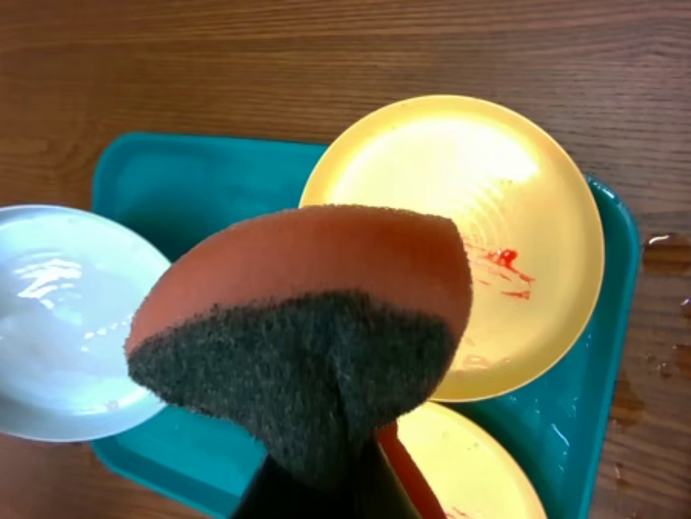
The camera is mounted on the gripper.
How far back from the lens is the surface at [574, 399]? Reply in plain English.
12.0 inches or so.
What's the depth of the folded sponge at [314, 333] in this frame? Reply in plain English.
Roughly 2.7 inches.
Where along the depth axis is the surface at [548, 485], counting from the camera? Reply in plain English.
Somewhere near 12.4 inches.
Say which is more distant from the camera: the surface at [111, 305] or the surface at [339, 376]. Reply in plain English.
Farther: the surface at [111, 305]
Determine the distance from the folded sponge at [314, 333] to the surface at [485, 196]. Reply in plain English.
They're about 10.0 inches apart.
Tell me the distance from the viewpoint to the surface at [474, 279]. Reply in plain English.
Around 12.3 inches.
Could you tell me how far apart the surface at [474, 279] and the surface at [422, 197] really are? Reply in plain English.
Estimated: 2.4 inches.
